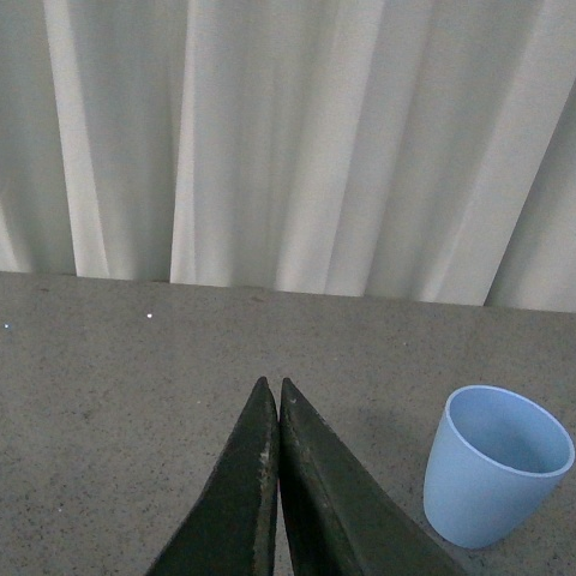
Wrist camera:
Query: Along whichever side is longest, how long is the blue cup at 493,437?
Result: ~11.8 cm
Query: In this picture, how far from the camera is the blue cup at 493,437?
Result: ~35.1 cm
